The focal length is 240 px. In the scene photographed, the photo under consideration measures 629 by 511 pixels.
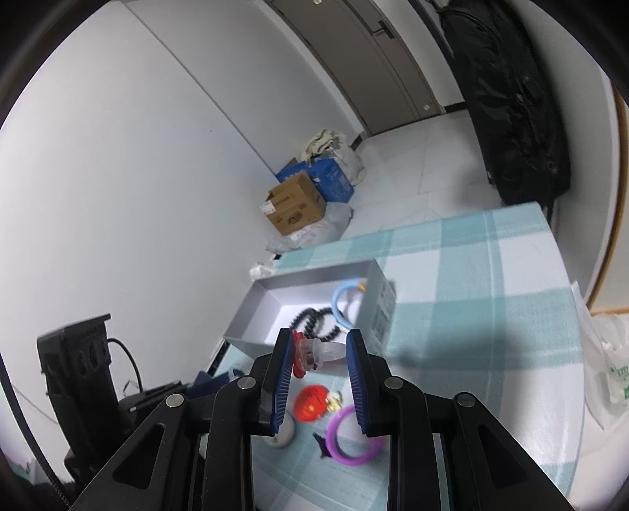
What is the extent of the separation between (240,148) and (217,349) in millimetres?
1052

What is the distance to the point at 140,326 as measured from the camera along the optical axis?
75.5 cm

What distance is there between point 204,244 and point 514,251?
109.9cm

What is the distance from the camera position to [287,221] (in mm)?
1206

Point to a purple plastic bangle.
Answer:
(354, 460)

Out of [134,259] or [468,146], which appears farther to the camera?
[468,146]

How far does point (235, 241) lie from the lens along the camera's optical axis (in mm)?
1135

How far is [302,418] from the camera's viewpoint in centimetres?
20.1

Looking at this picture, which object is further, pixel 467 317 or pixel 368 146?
pixel 368 146

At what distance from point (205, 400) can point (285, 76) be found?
2.135m

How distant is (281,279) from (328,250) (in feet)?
0.379

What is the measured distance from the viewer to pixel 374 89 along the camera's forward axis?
176.9cm

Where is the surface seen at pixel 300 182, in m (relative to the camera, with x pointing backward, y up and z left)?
(-1.092, 0.428, 0.094)

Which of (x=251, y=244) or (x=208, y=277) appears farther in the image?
(x=251, y=244)

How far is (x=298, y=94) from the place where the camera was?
1.549 metres

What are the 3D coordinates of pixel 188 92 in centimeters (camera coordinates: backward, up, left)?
(-87.5, 96.3, 70.6)

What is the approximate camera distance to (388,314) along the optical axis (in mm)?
228

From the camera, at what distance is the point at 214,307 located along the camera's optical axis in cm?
103.6
